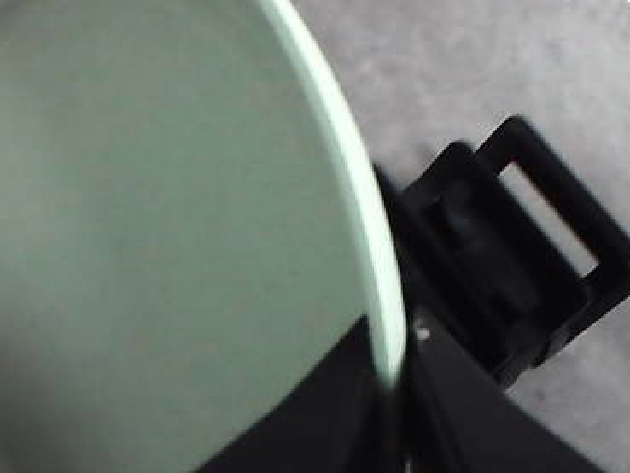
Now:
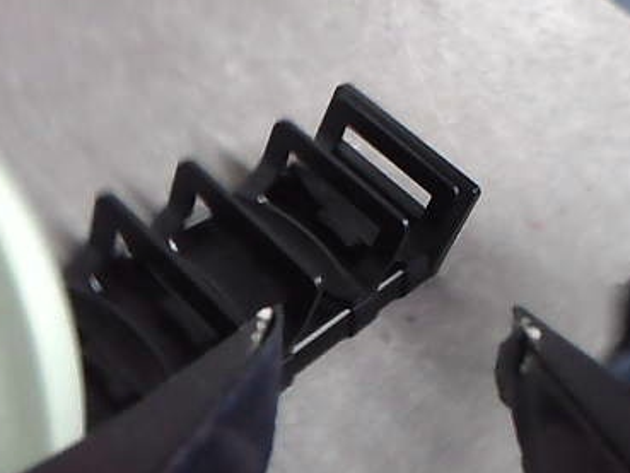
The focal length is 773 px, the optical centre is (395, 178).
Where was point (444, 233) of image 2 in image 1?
[600, 307]
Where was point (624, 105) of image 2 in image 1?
out of view
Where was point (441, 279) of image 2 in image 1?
[570, 354]
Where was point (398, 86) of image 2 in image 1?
hidden
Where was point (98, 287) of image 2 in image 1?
hidden
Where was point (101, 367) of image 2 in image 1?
hidden
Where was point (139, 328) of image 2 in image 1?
hidden
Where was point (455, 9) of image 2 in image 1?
[576, 58]
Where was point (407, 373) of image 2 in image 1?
hidden
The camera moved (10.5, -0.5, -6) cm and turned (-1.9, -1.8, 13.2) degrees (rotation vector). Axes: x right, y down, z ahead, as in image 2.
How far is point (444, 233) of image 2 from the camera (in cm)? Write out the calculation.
Same point in image 1: (600, 307)
Lens distortion: small
Corrected for the turn = (600, 307) rotated by (1.9, 1.8, -13.2) degrees = (646, 229)
Parallax in x = 646 - 444 = 202 px
Pixels from centre = 646 - 395 = 251 px
Depth = (focal length * move right - pixels from centre * move ahead) / parallax = (773 * 10.5 - 251 * (-6)) / 202 = (8116.5 - (-1506)) / 202 = 9622.5 / 202 = 47.6 cm
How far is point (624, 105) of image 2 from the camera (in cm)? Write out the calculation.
Same point in image 1: out of view, so can't triangulate
Depth by eye ~ 78.4 cm
